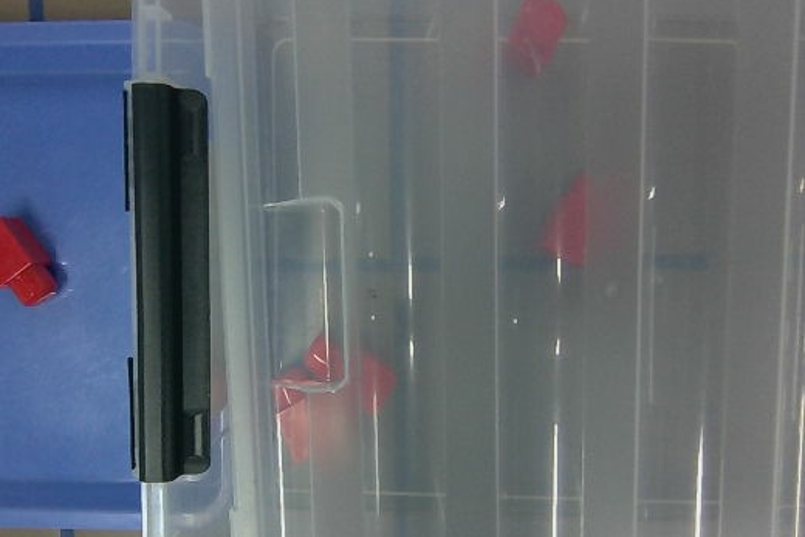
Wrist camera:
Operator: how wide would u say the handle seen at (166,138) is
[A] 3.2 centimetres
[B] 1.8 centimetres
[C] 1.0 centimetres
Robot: [A] 3.2 centimetres
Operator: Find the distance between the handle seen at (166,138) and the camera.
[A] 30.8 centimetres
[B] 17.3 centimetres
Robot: [A] 30.8 centimetres
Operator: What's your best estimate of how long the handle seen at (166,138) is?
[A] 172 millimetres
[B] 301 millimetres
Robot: [A] 172 millimetres
